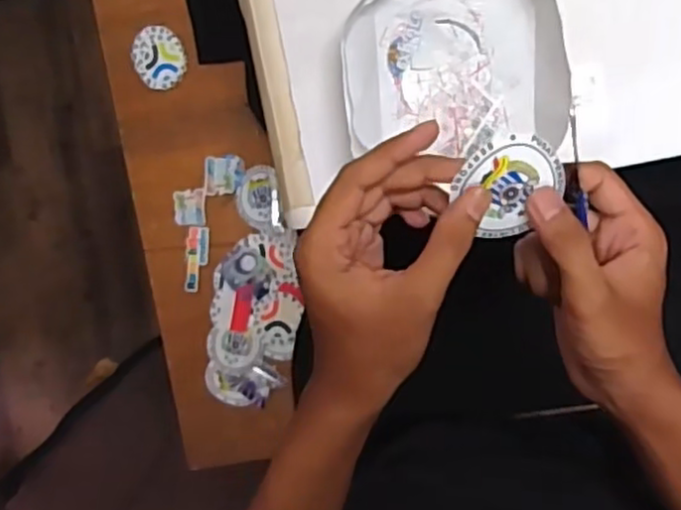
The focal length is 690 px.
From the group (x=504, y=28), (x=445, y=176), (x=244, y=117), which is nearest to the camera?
(x=445, y=176)

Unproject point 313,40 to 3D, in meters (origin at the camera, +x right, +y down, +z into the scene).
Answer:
(-0.022, -0.175, 0.563)

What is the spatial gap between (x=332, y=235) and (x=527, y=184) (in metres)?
0.108

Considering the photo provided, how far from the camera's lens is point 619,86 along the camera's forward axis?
0.541 m

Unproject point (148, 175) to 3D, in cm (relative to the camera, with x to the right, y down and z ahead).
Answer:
(-21.0, -8.8, 75.8)

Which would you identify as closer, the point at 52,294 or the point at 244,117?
the point at 244,117

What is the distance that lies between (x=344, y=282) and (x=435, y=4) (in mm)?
292

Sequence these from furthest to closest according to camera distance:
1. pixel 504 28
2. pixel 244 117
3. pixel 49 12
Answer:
pixel 49 12, pixel 244 117, pixel 504 28

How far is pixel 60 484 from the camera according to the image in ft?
3.469

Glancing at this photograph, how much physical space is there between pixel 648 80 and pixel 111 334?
1.433 metres

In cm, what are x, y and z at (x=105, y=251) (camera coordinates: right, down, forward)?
(-56.5, -0.8, 166.7)

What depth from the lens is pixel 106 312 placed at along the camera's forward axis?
1672mm

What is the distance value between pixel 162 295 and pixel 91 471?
460 mm

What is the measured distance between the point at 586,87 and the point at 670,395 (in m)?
0.258

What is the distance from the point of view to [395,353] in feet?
1.175

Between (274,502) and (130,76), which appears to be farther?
(130,76)

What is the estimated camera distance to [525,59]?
53.0 cm

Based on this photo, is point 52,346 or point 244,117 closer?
point 244,117

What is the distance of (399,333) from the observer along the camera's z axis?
0.354 metres

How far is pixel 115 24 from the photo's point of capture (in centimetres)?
76.0

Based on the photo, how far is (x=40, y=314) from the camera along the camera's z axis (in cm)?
166.2

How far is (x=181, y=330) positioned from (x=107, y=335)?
3.270ft

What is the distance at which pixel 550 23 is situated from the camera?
0.494 m
